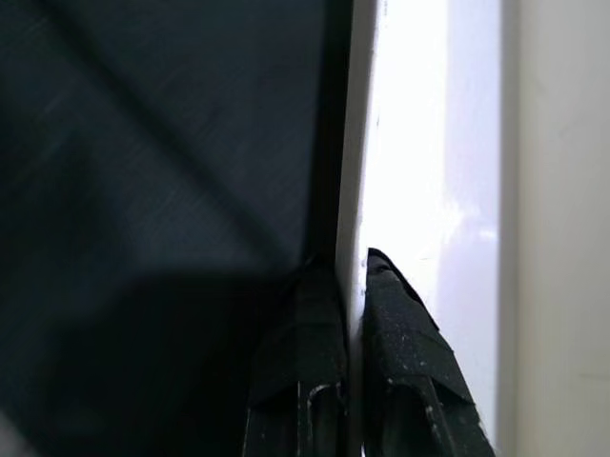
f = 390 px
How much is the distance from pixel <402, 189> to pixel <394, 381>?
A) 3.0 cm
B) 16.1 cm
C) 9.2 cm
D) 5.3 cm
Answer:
C
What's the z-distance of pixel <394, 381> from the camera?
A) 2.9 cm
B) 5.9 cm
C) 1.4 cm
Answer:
B
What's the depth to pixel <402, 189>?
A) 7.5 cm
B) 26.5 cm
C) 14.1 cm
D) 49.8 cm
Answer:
C
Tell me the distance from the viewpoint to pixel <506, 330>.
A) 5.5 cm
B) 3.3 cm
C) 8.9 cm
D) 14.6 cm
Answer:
D
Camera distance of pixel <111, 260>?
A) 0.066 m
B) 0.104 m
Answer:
B
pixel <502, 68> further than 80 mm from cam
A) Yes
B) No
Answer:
A
